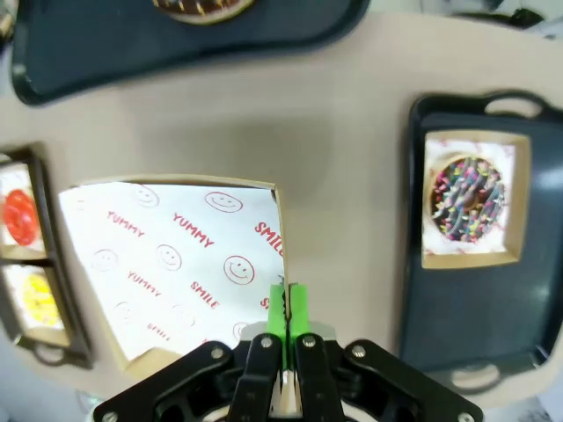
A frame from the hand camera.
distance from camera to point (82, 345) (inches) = 17
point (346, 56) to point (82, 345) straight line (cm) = 58
